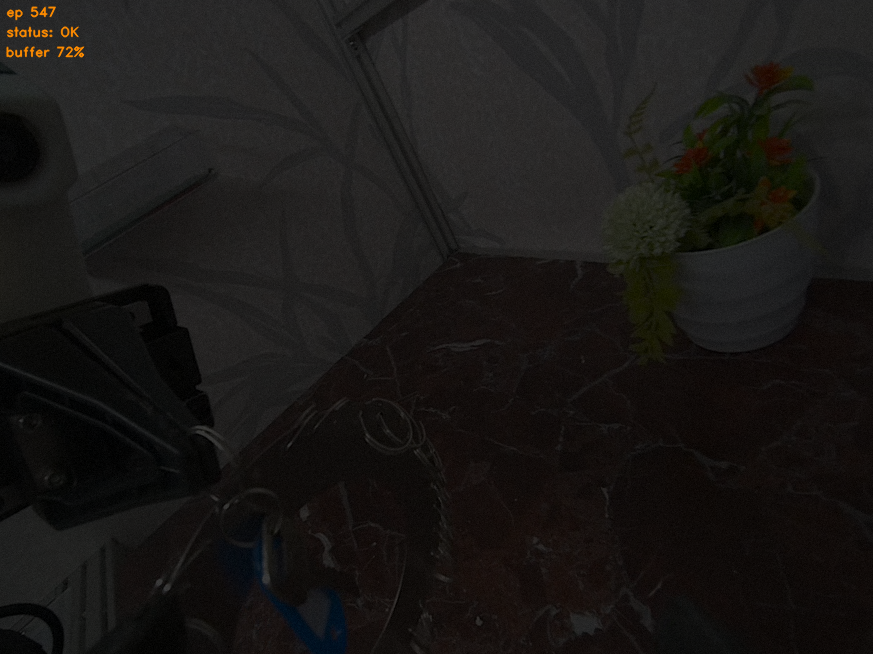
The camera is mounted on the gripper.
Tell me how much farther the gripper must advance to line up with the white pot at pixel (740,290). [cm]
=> Estimated 28.6 cm.
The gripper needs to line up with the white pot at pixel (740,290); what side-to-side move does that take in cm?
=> Looks like 25.8 cm right.
